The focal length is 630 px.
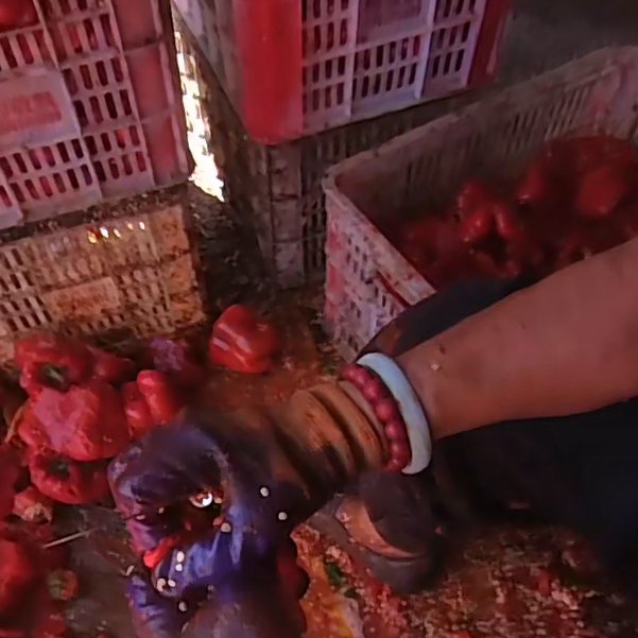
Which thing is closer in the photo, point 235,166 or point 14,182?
point 14,182

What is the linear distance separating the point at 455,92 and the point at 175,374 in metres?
0.556

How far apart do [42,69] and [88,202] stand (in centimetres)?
17.8

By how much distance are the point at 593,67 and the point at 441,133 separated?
0.876 feet

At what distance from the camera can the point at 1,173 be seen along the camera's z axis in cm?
68.2

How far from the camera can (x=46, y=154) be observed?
2.266ft

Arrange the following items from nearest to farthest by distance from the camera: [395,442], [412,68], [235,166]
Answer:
[395,442] → [412,68] → [235,166]

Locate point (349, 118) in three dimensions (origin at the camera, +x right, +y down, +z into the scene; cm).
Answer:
(3.1, -26.0, 86.6)

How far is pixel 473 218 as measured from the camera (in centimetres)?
80.6

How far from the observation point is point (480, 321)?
0.370m

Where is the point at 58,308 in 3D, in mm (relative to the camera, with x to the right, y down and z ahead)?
(-373, -13, 845)

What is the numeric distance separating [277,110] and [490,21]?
292 mm

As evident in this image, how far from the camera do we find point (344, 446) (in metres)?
0.329

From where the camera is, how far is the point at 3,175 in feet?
2.249

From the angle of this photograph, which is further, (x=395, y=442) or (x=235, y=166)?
(x=235, y=166)

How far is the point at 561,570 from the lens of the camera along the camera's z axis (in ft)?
2.505

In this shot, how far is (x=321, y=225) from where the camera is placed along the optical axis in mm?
1016

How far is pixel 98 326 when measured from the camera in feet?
2.964

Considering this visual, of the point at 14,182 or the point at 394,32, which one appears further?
the point at 394,32

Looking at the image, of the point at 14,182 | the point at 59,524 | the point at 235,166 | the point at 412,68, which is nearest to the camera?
the point at 14,182

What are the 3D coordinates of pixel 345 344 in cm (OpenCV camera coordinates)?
(3.2, 4.4, 98.5)

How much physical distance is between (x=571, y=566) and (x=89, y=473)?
60.1 centimetres

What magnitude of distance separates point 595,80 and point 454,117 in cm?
24.8
